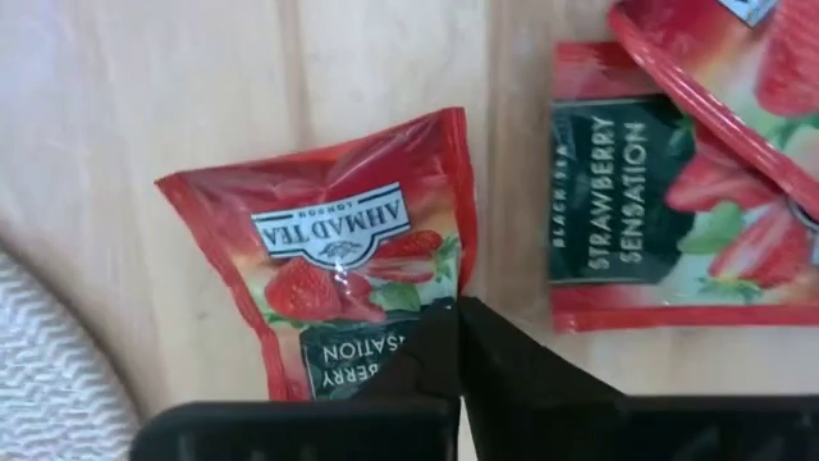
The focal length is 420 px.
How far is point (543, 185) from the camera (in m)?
0.085
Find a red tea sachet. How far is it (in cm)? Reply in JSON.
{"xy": [726, 51], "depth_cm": 7.0}
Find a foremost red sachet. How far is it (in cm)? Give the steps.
Pixel: (683, 238)
Opposite edges: (552, 188), (772, 182)
Span in pixels = sqrt((772 - 552)^2 + (188 - 182)^2) = 220 px
Real span ≈ 4.0 cm
Depth = focal length * real span / span in pixels = 420 * 4.0 / 220 = 7.6 cm
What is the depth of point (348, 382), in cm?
9.5
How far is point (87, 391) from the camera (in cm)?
11.6
